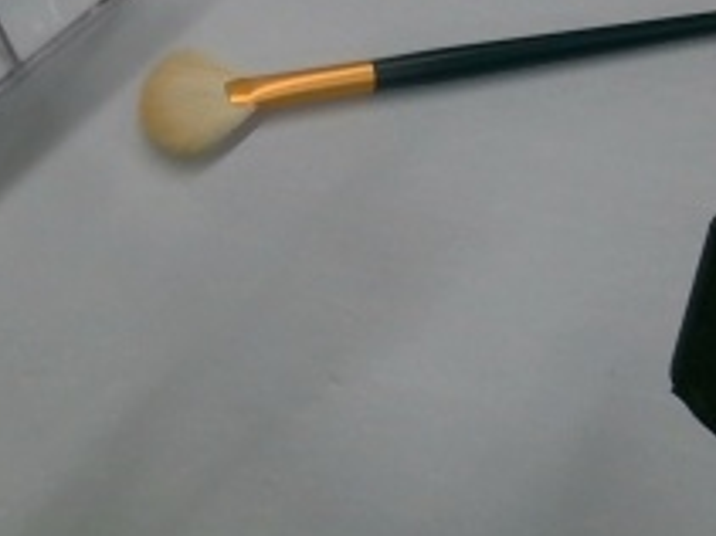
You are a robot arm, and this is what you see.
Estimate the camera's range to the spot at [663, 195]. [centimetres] ~18.7 cm.
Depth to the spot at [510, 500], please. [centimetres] ~15.9 cm.
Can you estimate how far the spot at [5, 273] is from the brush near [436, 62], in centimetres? ~11.4 cm.
